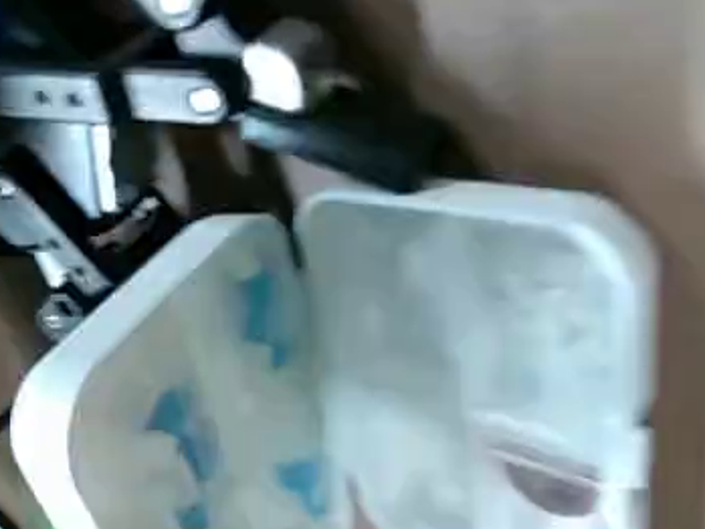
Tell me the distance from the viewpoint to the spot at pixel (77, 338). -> 0.154 m
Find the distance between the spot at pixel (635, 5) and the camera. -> 0.127 m
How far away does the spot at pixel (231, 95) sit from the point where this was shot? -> 0.156 m
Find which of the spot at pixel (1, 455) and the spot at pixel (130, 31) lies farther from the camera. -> The spot at pixel (1, 455)
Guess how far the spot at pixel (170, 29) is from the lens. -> 0.151 m
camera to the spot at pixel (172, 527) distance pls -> 0.161 m
